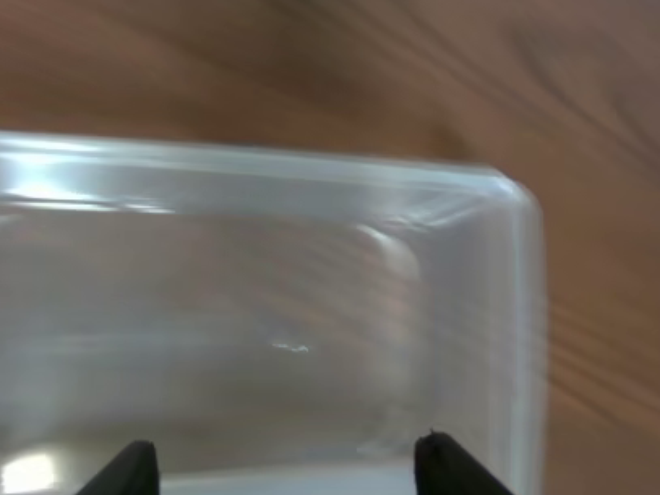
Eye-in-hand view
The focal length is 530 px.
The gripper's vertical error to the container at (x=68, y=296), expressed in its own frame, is 2.8 in down.
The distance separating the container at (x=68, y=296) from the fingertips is 9.7 in.
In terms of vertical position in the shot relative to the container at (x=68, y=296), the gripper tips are further down.
